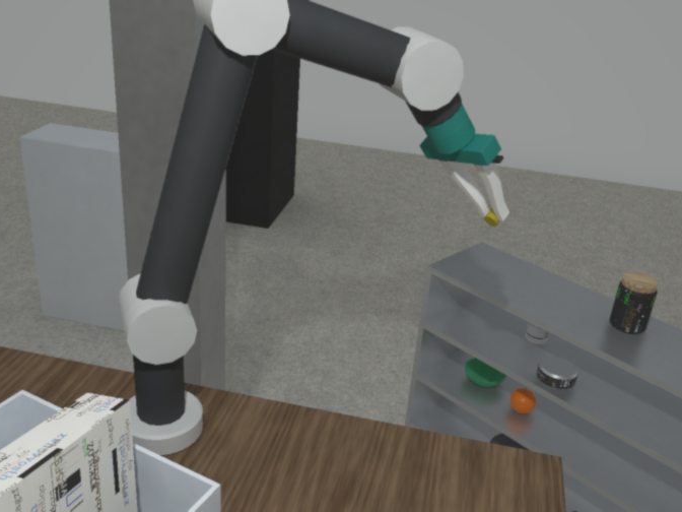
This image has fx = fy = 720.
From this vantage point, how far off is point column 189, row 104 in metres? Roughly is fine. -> 0.83
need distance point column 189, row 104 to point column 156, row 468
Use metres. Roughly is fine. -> 0.41
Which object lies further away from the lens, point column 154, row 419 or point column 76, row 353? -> point column 76, row 353
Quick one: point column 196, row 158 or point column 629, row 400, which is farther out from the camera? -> point column 629, row 400
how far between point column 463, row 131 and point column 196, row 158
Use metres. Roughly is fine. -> 0.35
